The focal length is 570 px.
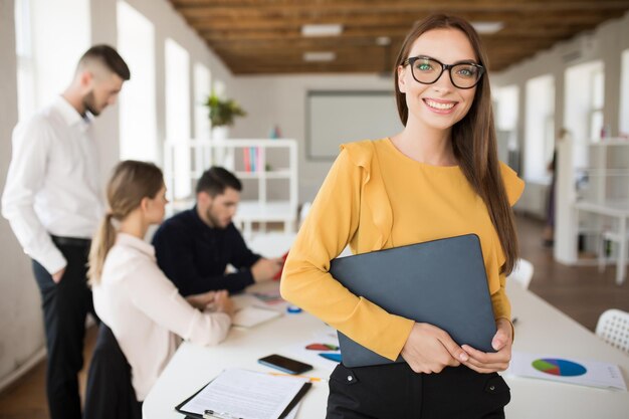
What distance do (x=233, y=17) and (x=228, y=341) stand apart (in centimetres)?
651

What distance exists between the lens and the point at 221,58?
429 inches

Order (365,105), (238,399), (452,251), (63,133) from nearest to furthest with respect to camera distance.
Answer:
(452,251) < (238,399) < (63,133) < (365,105)

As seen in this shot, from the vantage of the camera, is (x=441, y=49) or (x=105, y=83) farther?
(x=105, y=83)

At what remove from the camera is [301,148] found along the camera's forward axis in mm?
13266

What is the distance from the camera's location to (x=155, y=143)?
6270 mm

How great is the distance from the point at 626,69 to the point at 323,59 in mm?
5262

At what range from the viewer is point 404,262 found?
1.00 metres

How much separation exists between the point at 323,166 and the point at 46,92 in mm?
9595

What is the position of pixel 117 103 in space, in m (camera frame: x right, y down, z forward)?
(-1.67, -0.89, 4.83)

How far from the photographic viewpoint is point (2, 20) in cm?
285

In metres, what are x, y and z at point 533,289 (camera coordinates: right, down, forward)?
(2.10, 0.77, 5.48)

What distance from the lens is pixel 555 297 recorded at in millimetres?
5137

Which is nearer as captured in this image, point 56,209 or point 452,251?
point 452,251

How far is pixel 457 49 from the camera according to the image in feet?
3.40

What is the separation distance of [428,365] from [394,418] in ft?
0.39

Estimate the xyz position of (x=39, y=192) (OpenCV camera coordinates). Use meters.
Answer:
(-1.17, -0.07, 2.43)

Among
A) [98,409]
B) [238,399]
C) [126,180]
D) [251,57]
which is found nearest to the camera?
[238,399]

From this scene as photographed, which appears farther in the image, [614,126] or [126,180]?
[614,126]

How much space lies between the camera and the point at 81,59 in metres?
2.41

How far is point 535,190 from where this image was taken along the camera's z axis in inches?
431

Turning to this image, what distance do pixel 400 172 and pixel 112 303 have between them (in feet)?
3.73

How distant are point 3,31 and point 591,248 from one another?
721cm
